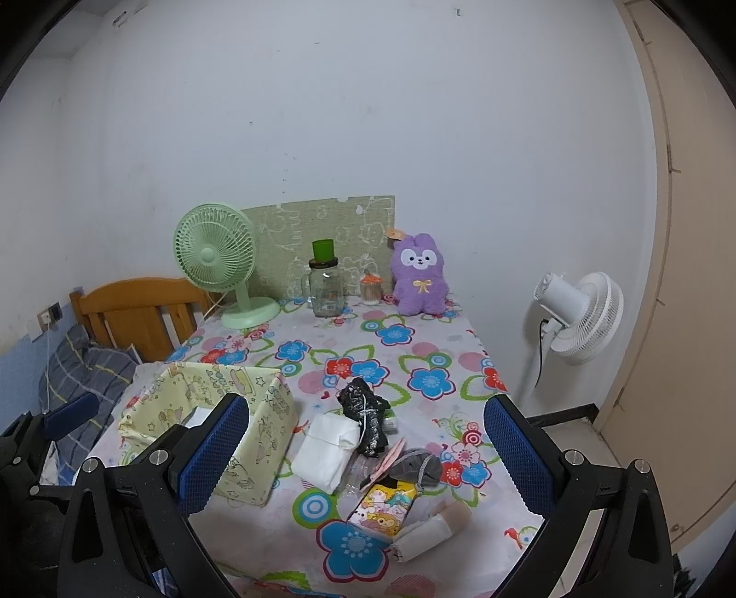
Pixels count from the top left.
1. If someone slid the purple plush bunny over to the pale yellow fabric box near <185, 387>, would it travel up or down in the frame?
down
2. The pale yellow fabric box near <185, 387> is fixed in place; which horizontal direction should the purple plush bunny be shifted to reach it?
left
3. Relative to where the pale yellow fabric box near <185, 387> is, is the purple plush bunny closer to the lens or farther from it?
farther
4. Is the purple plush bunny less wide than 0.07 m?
No.
